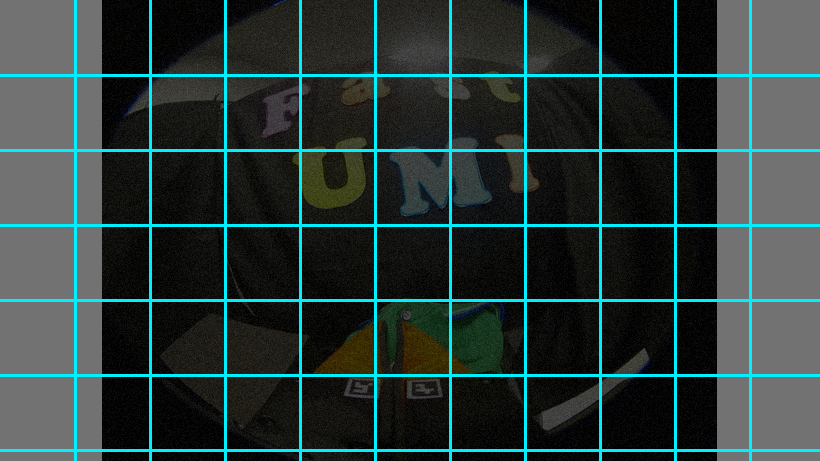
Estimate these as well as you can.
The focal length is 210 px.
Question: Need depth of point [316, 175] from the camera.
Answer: It's roughly 31.1 in from the lens.

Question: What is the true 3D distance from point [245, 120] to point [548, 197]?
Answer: 60.3 in or so.

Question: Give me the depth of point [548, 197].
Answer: Somewhere near 31.3 in.

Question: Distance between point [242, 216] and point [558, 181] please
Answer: Close to 55.8 in.

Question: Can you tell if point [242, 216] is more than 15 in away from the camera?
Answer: yes

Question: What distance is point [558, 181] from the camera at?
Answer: Roughly 28.7 in from the viewpoint.

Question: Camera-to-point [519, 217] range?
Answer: 32.1 in or so.

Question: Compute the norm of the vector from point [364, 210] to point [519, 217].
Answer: I get 25.7 in.

